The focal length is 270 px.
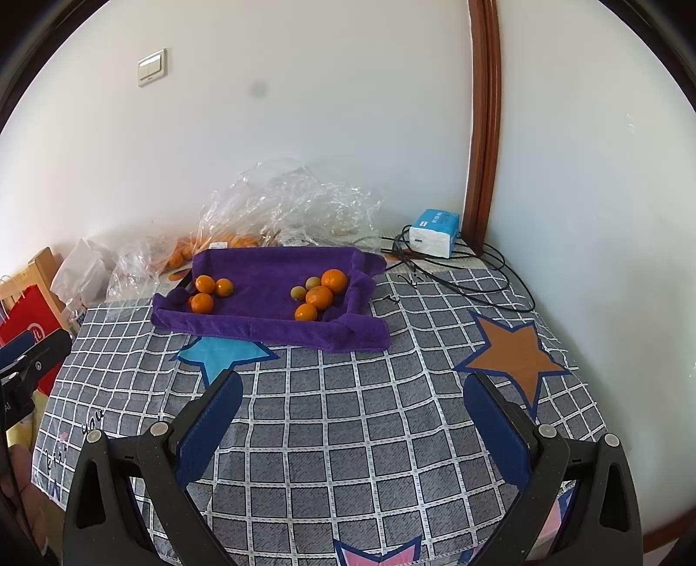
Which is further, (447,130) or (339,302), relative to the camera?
(447,130)

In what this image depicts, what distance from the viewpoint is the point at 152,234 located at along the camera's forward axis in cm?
58.5

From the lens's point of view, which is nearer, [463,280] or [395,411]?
[395,411]

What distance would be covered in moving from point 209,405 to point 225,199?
1.891 feet

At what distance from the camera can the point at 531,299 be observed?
47.7 centimetres

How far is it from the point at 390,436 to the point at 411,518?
9.3 cm

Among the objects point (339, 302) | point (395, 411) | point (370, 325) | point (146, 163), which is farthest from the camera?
point (146, 163)

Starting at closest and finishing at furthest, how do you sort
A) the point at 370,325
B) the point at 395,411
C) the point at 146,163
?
the point at 395,411 < the point at 370,325 < the point at 146,163

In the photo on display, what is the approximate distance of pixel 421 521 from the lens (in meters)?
0.176

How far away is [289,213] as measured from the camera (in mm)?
561

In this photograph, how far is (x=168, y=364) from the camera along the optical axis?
322 mm

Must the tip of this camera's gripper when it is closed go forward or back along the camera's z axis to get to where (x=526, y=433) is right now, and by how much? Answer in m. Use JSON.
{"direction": "back", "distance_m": 0.068}

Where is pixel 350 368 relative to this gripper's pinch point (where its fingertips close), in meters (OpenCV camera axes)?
(-0.005, 0.053, 0.199)

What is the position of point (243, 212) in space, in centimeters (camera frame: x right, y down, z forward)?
(-25.2, -19.3, 56.0)

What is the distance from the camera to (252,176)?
55.3 centimetres

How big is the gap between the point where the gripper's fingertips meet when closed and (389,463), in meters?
0.167

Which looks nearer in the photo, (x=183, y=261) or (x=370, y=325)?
(x=370, y=325)

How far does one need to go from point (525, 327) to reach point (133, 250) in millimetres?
812

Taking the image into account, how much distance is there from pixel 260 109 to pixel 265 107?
11mm

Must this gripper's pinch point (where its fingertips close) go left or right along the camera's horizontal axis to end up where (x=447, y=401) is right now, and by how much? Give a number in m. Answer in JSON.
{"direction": "right", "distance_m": 0.105}

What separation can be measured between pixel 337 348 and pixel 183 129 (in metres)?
0.613

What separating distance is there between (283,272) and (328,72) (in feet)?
1.500

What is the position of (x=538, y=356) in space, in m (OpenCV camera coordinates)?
(0.271, 0.088, 0.317)

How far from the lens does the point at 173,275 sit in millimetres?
510

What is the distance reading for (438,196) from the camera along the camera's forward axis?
0.640 m

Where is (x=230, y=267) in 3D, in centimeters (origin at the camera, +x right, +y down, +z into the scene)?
(-25.4, -6.0, 51.2)

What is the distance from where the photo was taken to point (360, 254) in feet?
1.605
